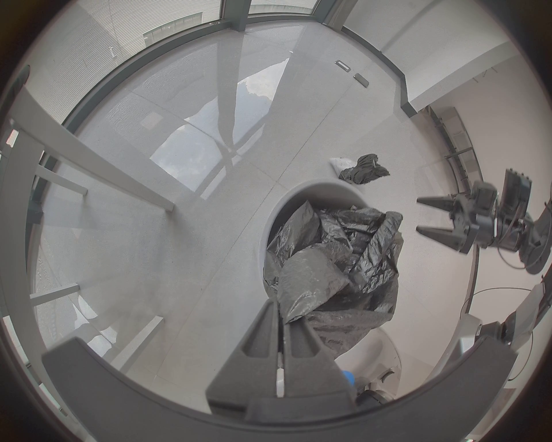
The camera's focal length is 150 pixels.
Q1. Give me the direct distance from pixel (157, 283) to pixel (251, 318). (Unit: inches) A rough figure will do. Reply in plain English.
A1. Pixel (157, 283) and pixel (251, 318) sit about 11in from each other.

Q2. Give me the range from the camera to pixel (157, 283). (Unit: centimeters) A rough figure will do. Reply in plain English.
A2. The range from the camera to pixel (157, 283) is 32cm.

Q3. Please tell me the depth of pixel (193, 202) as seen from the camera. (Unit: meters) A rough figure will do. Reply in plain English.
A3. Pixel (193, 202) lies at roughly 0.37m from the camera.

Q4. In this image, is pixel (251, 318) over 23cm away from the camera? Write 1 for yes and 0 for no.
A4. 1

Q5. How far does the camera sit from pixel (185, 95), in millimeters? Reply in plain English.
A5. In this image, the depth of pixel (185, 95) is roughly 384mm.

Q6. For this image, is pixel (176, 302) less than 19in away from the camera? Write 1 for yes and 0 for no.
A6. 1

